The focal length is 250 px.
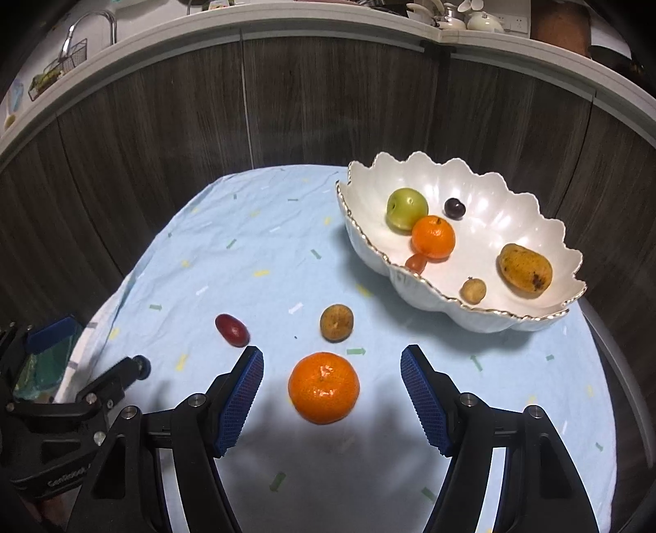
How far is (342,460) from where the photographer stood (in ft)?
0.43

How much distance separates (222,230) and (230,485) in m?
0.27

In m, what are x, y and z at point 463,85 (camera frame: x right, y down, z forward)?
(0.290, -0.432, 0.370)

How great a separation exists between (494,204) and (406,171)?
137 mm

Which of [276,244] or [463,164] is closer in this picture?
[276,244]

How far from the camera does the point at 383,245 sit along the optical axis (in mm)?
260

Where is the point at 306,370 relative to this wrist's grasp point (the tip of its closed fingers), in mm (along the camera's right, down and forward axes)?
(-16, 16, 17)

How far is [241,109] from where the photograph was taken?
36.6 cm

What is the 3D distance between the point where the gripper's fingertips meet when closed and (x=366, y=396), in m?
0.06

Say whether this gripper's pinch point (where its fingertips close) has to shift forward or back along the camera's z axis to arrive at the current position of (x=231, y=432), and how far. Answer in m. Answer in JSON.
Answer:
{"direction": "back", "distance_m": 0.057}

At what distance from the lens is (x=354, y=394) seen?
14.4cm

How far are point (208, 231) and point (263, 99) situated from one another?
0.953ft

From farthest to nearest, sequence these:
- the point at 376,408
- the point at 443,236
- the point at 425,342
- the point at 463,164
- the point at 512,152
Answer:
1. the point at 512,152
2. the point at 463,164
3. the point at 443,236
4. the point at 425,342
5. the point at 376,408

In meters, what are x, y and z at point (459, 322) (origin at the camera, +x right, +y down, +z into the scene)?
(0.095, 0.030, 0.169)

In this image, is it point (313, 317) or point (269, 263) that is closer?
point (313, 317)

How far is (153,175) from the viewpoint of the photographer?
0.37 metres

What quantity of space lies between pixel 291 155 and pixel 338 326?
42.7cm

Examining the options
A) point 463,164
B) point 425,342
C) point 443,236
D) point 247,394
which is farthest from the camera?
point 463,164

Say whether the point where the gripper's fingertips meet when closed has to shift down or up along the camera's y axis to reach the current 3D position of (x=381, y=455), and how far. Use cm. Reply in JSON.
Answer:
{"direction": "down", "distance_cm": 7.6}

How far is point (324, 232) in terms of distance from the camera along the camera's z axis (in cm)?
28.9

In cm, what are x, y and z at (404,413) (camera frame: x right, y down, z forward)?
(5.1, 9.2, 15.4)

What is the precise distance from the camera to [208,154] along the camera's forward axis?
403 mm

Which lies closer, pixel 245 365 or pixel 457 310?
pixel 245 365

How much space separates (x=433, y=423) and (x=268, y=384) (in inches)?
4.99

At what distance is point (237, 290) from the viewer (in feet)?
0.74

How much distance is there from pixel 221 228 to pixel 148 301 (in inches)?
5.09

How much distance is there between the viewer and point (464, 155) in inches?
18.39
